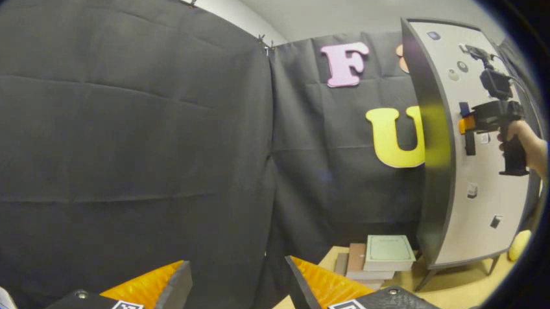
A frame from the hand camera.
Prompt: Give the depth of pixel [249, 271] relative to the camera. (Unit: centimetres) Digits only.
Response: 90.6

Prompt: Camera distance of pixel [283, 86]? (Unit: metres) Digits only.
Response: 1.188

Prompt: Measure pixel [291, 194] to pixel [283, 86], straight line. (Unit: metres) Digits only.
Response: 0.710

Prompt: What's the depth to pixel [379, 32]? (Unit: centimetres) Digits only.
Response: 95.2

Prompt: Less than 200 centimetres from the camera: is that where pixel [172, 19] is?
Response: Yes

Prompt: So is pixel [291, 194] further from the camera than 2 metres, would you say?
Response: No

